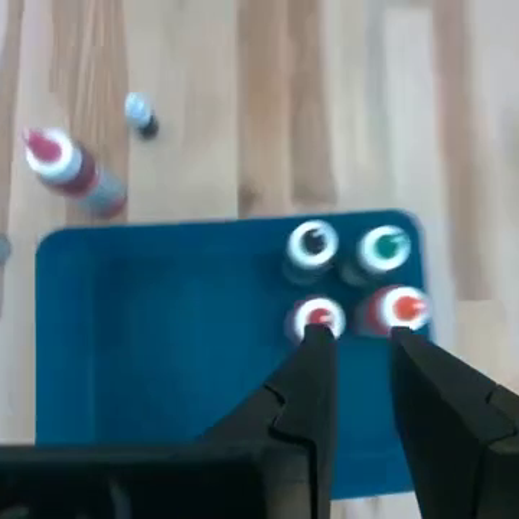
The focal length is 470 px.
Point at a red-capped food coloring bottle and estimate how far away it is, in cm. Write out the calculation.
Location: (65, 166)
Edge pixels: (57, 190), (88, 153)
Apparent span = √((88 − 57)² + (190 − 153)²) = 48 px
Physical span ≈ 3.1 cm
Distance from the camera = focal length × physical span / apparent span = 470 × 3.1 / 48 = 30.4 cm
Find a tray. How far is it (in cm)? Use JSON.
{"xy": [165, 297], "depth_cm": 36.5}
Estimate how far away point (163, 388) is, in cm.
35.5
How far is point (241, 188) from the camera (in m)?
0.386
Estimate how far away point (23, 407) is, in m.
0.343
